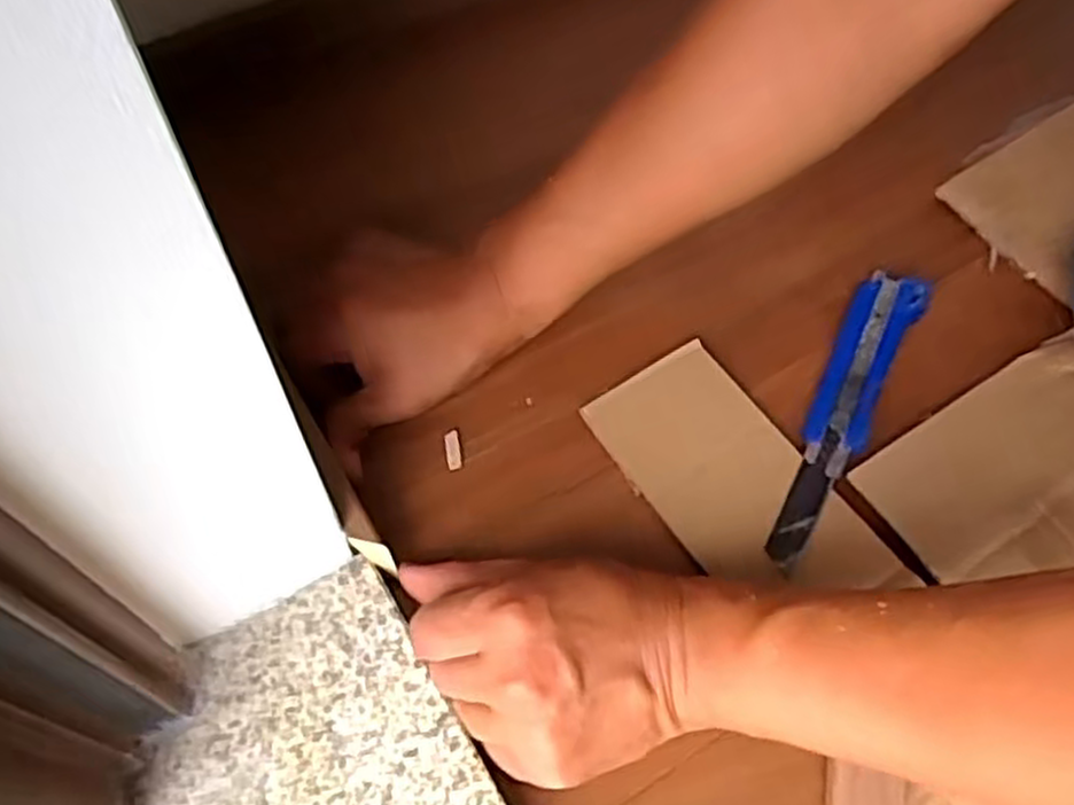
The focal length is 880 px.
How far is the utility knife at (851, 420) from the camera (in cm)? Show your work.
Opposite edges: (901, 277), (775, 563)
Real size across the line of sight ≈ 16.7 cm
Apparent size = sqrt((901 - 775)^2 + (563 - 277)^2) = 313 px
Distance = focal length * real size / apparent size = 880 * 16.7 / 313 = 47.0 cm
